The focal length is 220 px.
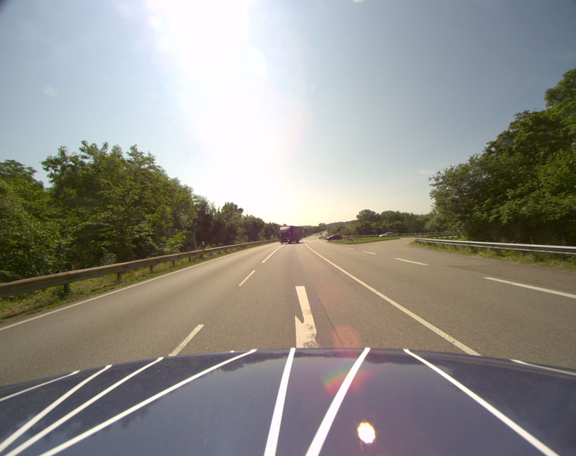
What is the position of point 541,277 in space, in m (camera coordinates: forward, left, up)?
(7.02, -8.41, -1.63)

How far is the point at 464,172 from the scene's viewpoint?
898 inches

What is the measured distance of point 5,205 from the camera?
402 inches

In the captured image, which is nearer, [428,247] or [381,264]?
[381,264]

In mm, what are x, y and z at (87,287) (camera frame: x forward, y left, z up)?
(7441, 6696, -2015)

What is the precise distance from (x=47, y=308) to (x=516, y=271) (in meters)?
14.9

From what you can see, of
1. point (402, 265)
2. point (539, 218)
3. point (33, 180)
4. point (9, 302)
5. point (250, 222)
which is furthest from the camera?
point (250, 222)

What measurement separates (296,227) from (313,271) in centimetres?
3925

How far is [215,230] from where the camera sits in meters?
34.3

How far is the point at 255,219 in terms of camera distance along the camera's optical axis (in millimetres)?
57367

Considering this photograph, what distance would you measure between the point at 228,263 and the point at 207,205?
18.6 metres

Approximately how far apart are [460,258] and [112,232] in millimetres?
23833

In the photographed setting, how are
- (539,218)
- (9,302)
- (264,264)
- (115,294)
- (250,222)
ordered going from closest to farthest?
(9,302) < (115,294) < (264,264) < (539,218) < (250,222)

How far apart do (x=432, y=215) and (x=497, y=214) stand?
63.6m

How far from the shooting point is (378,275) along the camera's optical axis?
8.32 m

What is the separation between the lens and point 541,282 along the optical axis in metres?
6.34

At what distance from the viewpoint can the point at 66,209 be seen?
1886 cm

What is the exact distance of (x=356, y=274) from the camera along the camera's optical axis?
28.2ft

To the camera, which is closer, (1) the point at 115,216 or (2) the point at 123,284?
(2) the point at 123,284

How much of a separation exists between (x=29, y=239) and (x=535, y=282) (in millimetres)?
18088

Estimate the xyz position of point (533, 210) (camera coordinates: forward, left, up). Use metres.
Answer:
(16.07, -18.30, 1.26)

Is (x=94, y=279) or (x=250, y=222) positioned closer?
(x=94, y=279)

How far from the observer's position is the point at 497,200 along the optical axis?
19238 millimetres
